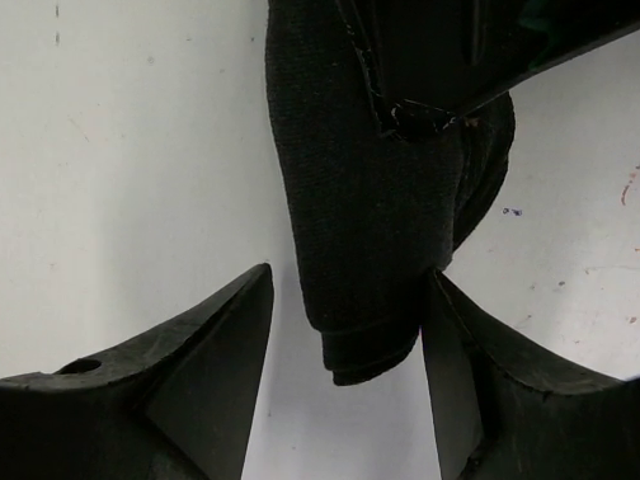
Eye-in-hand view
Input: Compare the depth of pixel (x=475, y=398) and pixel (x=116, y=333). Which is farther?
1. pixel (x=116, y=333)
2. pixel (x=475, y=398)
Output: 1
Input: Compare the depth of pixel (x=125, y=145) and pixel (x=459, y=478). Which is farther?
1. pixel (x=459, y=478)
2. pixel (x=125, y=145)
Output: 2
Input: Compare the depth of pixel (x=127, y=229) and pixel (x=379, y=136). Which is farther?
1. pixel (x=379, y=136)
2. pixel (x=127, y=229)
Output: 2
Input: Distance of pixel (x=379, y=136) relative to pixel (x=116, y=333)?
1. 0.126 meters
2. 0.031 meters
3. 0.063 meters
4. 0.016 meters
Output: 1
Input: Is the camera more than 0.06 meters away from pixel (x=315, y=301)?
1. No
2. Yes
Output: 2
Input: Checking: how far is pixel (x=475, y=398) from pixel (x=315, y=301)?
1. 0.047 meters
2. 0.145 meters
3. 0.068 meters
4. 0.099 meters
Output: 3
